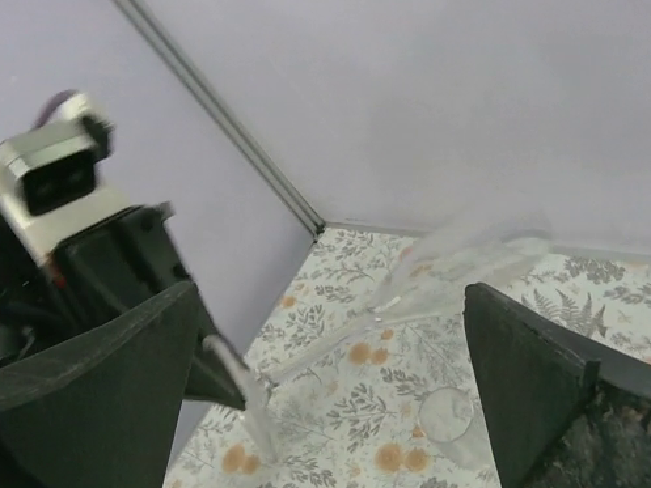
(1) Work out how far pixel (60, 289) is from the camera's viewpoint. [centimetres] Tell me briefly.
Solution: The camera sees pixel (60, 289) at a depth of 28 centimetres.
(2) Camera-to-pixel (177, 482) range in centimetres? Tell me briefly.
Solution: Looking through the camera, pixel (177, 482) is about 88 centimetres away.
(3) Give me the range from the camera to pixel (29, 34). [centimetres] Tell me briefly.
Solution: The camera sees pixel (29, 34) at a depth of 73 centimetres.
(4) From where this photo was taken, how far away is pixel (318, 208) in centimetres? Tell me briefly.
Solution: Pixel (318, 208) lies at roughly 110 centimetres from the camera.
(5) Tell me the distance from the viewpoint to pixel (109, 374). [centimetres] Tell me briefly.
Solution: The camera's distance to pixel (109, 374) comes out to 9 centimetres.
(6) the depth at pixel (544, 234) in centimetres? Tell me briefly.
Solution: Measured from the camera, pixel (544, 234) is 78 centimetres away.
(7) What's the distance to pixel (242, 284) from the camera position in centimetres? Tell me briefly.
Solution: In camera coordinates, pixel (242, 284) has a depth of 105 centimetres.
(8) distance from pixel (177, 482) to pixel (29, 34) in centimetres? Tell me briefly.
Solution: Straight-line distance, pixel (177, 482) to pixel (29, 34): 74 centimetres.
